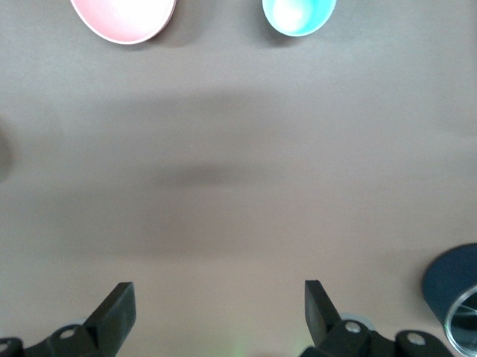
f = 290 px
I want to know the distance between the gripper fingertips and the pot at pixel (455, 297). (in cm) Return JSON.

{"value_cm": 44.4}

